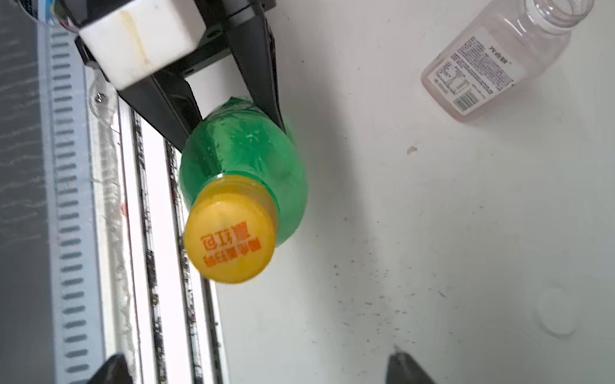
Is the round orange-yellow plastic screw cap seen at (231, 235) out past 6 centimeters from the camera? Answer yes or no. yes
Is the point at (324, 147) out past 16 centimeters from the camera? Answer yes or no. yes
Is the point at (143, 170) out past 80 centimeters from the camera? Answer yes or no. no
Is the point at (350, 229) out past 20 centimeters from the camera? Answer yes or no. yes
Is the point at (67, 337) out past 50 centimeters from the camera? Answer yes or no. no
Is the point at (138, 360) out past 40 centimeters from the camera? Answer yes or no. no
